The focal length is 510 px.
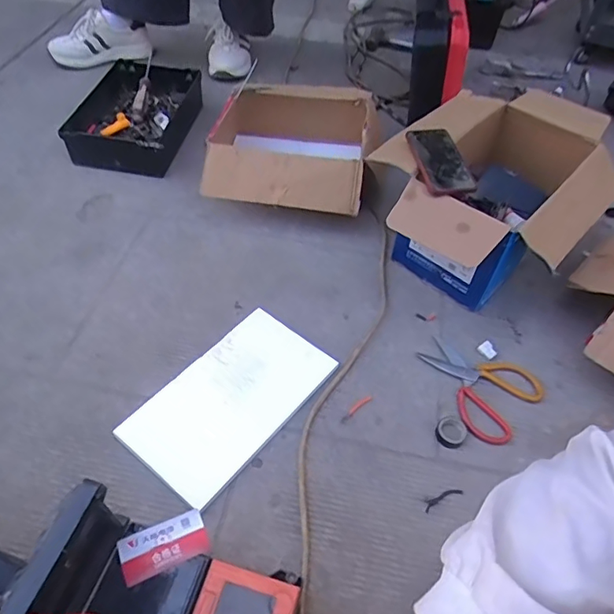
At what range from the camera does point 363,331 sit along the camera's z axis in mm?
900

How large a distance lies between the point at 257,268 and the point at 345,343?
236 millimetres

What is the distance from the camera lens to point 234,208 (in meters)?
1.038

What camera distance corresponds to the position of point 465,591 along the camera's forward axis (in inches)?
11.70

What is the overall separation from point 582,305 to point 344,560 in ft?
2.113

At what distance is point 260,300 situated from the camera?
3.049ft

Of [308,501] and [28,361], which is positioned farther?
[28,361]

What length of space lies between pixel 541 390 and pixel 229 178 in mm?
696

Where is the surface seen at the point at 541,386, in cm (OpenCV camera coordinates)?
(39.4, 13.4, 85.1)

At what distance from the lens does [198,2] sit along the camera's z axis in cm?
158.3

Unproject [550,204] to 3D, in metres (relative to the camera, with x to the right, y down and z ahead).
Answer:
(0.433, -0.182, 0.898)

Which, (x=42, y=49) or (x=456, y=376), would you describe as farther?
(x=42, y=49)

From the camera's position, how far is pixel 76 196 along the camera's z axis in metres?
1.088

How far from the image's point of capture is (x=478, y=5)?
156.3 centimetres

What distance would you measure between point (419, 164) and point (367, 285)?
0.239 meters

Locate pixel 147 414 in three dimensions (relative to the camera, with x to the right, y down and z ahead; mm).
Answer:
(-243, 164, 770)

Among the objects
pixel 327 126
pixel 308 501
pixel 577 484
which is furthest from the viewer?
pixel 327 126

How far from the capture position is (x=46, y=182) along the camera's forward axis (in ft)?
3.629

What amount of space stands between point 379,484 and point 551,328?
456 mm

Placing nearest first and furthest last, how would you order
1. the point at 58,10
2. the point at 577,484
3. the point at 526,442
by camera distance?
the point at 577,484, the point at 526,442, the point at 58,10

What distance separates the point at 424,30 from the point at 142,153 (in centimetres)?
66.2

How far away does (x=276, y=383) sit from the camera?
828mm

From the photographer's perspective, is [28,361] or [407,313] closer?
[28,361]
